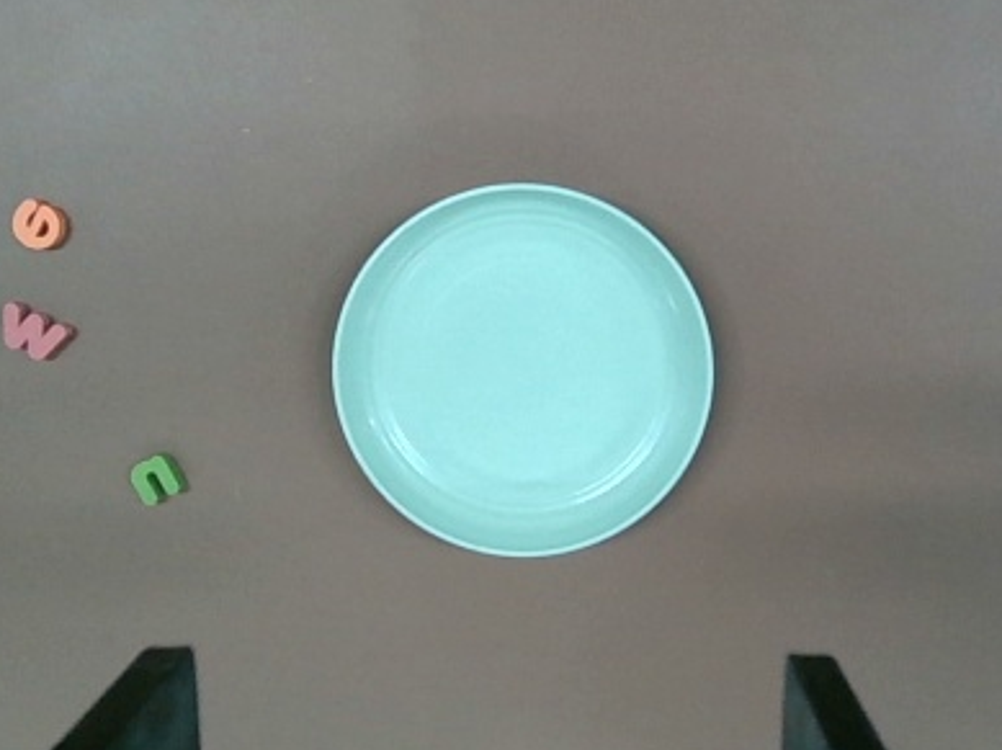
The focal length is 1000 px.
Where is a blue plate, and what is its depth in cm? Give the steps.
Position in the image: (521, 372)
Endpoints: (333, 369), (712, 369)
Apparent size = 712 - 333 = 379 px
True size ~ 19.8 cm
Distance from the camera = focal length * true size / apparent size = 1000 * 19.8 / 379 = 52.2 cm
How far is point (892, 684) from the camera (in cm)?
56.5
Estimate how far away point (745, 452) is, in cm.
54.8
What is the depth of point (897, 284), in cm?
53.4
